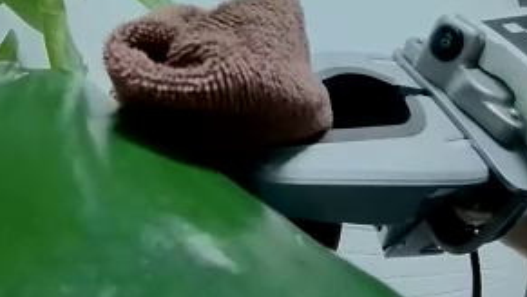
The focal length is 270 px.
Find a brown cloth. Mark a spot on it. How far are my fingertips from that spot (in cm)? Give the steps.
Where the fingertips would meet: at (249, 283), depth ≈ 11.0 cm
Brown cloth: at (221, 80), depth ≈ 5.7 cm
Ahead = object depth - fingertip depth = 5.7 - 11.0 = -5.3 cm
Right of the fingertips ≈ -1.0 cm
Down from the fingertips ≈ -7.0 cm
Total distance = sqrt(ahead^2 + right^2 + down^2) = sqrt((-5.3)^2 + (-1.0)^2 + (-7.0)^2) = 8.8 cm
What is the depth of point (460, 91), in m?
0.100
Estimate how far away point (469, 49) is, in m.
0.097
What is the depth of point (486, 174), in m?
0.081
